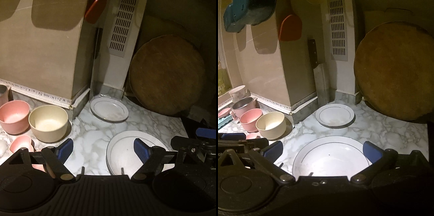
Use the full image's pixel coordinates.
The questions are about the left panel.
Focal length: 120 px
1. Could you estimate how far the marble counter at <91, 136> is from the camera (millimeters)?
368 mm.
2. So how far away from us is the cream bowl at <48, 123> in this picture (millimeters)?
364 mm.
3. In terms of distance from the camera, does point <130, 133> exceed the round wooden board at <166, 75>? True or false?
False.
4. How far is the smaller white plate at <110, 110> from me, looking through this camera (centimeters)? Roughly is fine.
50 cm.
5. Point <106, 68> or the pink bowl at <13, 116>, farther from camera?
Point <106, 68>.
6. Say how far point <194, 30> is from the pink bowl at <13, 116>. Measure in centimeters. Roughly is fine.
89 cm.
